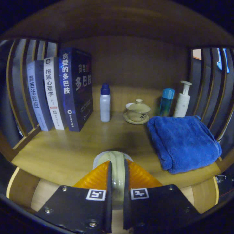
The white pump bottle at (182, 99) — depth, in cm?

31.1 cm

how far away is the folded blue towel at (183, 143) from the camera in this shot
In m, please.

0.182 m

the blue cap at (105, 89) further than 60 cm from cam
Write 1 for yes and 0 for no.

0

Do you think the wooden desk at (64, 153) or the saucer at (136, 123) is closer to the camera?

the wooden desk

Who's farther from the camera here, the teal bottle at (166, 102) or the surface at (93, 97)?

the surface at (93, 97)

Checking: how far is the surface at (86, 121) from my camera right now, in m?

0.352 m

